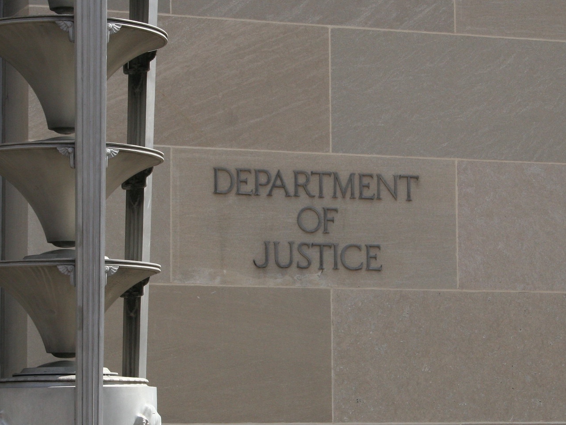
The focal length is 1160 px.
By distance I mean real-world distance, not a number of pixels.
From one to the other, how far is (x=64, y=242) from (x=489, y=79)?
4.70m

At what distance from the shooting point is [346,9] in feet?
28.6

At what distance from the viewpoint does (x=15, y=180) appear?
5.19 metres

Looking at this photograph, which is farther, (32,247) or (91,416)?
(32,247)

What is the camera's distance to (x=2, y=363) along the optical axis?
8095mm

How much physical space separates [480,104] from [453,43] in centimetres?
51

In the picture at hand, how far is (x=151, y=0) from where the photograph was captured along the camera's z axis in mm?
5729

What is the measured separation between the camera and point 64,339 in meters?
5.07

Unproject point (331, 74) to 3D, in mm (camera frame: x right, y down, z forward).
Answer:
(363, -1026, 8644)

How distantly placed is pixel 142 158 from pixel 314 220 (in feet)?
11.1

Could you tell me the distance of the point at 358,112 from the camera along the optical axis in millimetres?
8649

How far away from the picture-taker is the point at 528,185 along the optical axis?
8.91 metres

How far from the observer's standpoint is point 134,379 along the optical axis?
5075 millimetres

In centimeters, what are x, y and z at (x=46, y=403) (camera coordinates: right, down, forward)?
(-97, 78, 478)

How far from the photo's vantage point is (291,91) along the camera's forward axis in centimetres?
856

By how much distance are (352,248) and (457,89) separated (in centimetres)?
152

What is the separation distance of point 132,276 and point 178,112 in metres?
3.28

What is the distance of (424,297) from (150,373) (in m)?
2.10

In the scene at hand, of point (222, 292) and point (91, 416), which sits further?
point (222, 292)

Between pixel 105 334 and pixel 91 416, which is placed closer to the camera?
pixel 91 416

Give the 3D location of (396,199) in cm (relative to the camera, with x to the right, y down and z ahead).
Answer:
(85, -10, 862)
